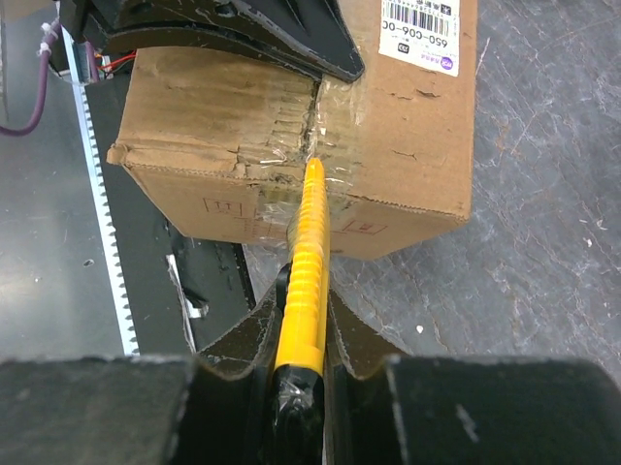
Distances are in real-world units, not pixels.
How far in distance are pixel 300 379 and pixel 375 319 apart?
316 millimetres

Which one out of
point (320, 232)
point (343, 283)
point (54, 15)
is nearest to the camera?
point (320, 232)

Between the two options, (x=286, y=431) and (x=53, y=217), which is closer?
(x=286, y=431)

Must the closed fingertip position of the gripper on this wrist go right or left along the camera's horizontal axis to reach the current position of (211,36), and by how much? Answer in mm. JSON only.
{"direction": "left", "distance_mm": 41}

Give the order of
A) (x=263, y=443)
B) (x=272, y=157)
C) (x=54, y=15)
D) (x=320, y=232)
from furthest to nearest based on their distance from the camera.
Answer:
(x=54, y=15)
(x=272, y=157)
(x=320, y=232)
(x=263, y=443)

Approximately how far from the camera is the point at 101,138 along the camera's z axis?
0.404 metres

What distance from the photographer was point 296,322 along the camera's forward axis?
8.6cm

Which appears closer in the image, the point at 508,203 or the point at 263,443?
the point at 263,443

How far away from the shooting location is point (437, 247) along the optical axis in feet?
1.287

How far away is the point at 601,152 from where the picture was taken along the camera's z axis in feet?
1.356

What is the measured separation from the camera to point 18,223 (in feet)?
1.274

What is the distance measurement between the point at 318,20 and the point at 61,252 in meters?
0.349

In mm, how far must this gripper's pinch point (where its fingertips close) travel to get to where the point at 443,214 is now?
98

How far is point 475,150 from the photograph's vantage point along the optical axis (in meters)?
0.412

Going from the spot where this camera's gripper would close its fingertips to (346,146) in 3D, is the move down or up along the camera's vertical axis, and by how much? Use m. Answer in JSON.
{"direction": "up", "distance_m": 0.066}

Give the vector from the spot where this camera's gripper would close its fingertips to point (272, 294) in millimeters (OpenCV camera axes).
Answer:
(-10, -1, -25)

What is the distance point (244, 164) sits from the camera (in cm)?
19.4

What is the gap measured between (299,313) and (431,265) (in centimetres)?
32.8

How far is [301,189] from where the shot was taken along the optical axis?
197 millimetres

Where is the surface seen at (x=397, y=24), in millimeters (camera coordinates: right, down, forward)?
(50, -118, 212)

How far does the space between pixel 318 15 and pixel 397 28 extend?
55 millimetres

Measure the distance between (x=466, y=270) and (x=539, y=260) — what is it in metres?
0.079

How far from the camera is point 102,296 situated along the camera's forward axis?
1.233 feet

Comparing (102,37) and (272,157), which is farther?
(272,157)

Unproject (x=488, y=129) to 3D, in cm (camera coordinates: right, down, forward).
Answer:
(19.9, -11.5, 41.6)

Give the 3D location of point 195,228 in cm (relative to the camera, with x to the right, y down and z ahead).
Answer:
(-9.7, -0.5, 32.5)

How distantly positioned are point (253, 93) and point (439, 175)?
108 millimetres
